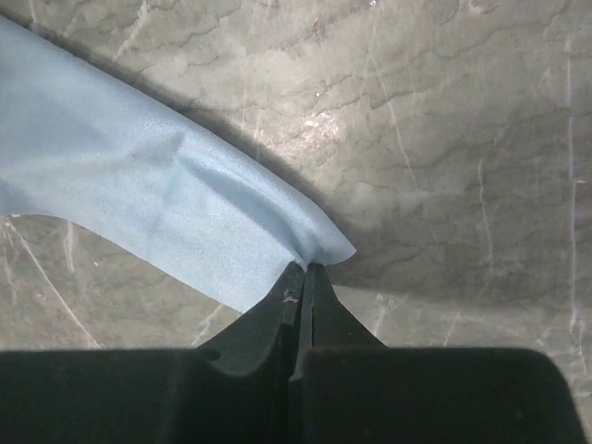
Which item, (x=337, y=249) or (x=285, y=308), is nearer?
(x=285, y=308)

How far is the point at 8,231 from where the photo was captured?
191mm

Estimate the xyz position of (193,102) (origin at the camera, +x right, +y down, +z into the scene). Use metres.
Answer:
(-0.031, -0.036, 0.134)

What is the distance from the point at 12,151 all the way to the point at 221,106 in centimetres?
8.4

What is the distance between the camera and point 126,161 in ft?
0.487

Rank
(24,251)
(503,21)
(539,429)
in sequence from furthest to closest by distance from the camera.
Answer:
1. (24,251)
2. (503,21)
3. (539,429)

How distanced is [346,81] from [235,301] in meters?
0.092

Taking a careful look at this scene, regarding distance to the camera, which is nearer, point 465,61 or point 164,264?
point 465,61

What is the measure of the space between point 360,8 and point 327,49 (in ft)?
0.043

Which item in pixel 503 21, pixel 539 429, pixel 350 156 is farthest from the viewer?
pixel 350 156

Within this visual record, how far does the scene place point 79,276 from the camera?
19.3 centimetres

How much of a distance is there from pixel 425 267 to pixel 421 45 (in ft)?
0.222

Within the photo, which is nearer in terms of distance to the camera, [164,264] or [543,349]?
[543,349]

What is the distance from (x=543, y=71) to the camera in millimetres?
101

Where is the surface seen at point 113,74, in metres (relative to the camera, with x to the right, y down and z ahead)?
(-0.056, -0.046, 0.137)

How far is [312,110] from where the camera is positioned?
12.3cm

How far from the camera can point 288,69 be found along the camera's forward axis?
0.392 feet

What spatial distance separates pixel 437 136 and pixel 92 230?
13.2 centimetres

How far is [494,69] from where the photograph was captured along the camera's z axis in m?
0.104

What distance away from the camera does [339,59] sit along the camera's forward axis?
0.114 m

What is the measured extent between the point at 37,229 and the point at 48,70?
74 mm

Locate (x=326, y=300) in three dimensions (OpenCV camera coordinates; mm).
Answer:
(7, 19, 105)

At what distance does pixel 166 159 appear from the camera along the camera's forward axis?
14.3cm
